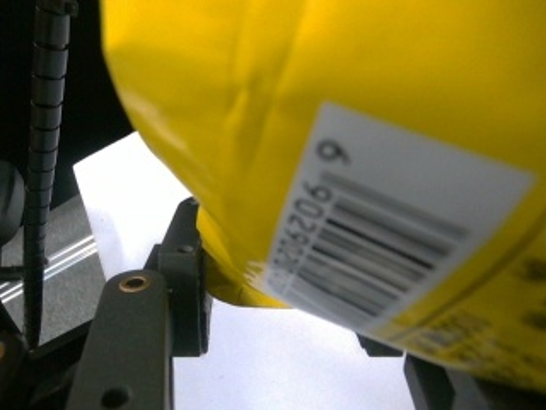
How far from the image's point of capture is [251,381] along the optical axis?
0.20 metres

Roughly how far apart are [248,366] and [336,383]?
49mm

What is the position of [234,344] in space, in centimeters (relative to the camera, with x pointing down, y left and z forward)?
(8.2, 2.3, 21.8)

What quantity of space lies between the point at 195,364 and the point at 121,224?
0.14m

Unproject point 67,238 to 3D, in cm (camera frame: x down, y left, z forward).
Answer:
(11.5, 70.7, 122.0)

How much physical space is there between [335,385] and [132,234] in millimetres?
186

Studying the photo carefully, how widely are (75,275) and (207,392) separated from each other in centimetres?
109.2

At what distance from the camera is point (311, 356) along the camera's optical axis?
0.20 meters

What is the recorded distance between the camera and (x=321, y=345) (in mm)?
208

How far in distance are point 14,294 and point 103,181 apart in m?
1.06

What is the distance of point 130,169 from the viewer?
34.1 centimetres

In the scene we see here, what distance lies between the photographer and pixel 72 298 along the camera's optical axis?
106.8cm

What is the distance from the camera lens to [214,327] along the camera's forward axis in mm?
227

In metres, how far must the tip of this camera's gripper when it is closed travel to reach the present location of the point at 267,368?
0.12

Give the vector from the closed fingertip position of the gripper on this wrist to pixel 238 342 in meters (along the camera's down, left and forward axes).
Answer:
(0.075, 0.021, 0.105)

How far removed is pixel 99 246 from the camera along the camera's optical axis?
11.36 inches

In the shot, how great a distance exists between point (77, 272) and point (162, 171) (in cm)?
98.2

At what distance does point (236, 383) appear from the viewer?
20.4 centimetres

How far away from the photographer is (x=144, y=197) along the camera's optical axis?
12.34 inches

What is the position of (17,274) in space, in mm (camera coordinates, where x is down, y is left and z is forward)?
(221, 812, 1114)
